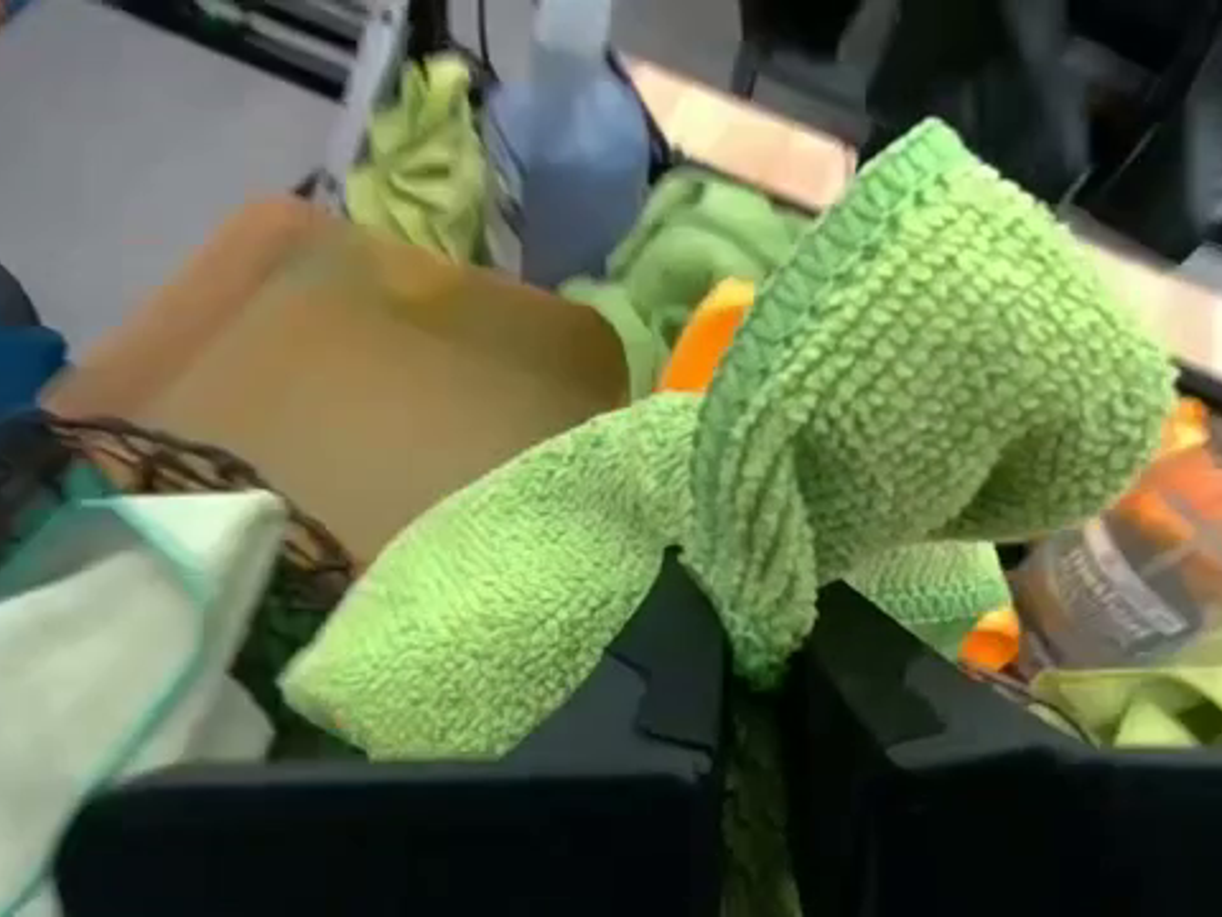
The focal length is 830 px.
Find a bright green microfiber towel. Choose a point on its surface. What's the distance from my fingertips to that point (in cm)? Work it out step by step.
Where the fingertips would meet: pixel (726, 595), depth ≈ 10.9 cm
Bright green microfiber towel: pixel (416, 192), depth ≈ 52.4 cm
Ahead = object depth - fingertip depth = 52.4 - 10.9 = 41.5 cm
Right of the fingertips ≈ -15.7 cm
Down from the fingertips ≈ -18.5 cm
Total distance = √(ahead² + right² + down²) = √(41.5² + (-15.7)² + (-18.5)²) = 48.1 cm
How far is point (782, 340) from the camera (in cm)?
8.2
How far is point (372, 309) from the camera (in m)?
0.523
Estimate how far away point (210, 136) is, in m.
1.774
